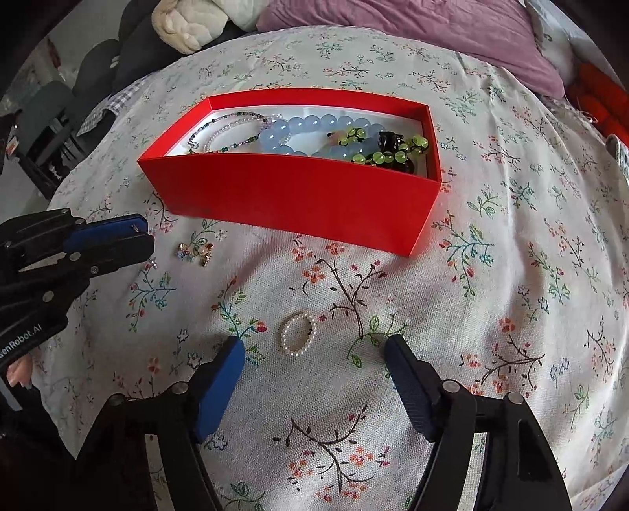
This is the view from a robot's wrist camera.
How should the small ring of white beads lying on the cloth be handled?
Grip it gently and lift slowly.
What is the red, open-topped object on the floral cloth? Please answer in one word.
Box
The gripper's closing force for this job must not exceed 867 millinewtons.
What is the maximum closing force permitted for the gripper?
The maximum permitted closing force is 867 millinewtons.
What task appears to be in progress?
Sorting beaded jewellery into a container.
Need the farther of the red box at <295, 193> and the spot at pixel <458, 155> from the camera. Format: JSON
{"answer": "spot at pixel <458, 155>"}
